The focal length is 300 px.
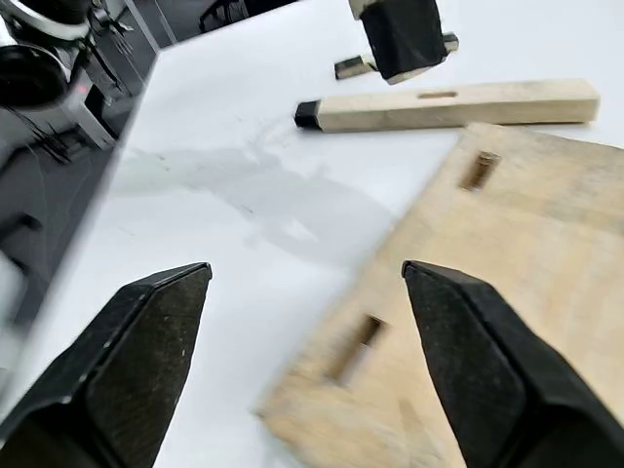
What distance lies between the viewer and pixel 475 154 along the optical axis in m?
0.20

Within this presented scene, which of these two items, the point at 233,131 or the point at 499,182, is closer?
the point at 499,182

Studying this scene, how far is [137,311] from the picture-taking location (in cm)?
6.4

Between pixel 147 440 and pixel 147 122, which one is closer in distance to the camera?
pixel 147 440

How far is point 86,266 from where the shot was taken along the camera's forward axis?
0.892 feet

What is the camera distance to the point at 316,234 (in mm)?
225

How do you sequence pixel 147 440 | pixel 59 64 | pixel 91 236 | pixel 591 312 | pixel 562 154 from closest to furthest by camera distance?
1. pixel 147 440
2. pixel 591 312
3. pixel 562 154
4. pixel 59 64
5. pixel 91 236

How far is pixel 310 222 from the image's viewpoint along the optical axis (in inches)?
9.20

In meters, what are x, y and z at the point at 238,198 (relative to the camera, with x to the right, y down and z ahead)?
(-0.065, -0.049, 0.271)

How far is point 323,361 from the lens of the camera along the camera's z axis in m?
0.14

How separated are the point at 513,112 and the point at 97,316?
0.940 feet

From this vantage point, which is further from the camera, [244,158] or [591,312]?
[244,158]

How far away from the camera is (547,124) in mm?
231

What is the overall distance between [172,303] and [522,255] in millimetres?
161

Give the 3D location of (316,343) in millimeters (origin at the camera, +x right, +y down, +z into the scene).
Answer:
(3, 46, 149)

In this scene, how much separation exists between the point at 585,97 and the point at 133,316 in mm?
302

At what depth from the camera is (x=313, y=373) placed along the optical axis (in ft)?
0.46

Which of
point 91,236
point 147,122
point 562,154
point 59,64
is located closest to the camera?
point 562,154

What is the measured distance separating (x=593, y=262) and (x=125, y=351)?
18.9 centimetres

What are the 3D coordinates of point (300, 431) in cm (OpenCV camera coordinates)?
(-0.4, 7.6, 12.6)

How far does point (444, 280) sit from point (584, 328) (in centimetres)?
9.9

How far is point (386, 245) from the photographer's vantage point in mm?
174

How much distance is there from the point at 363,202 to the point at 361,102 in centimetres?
10.6
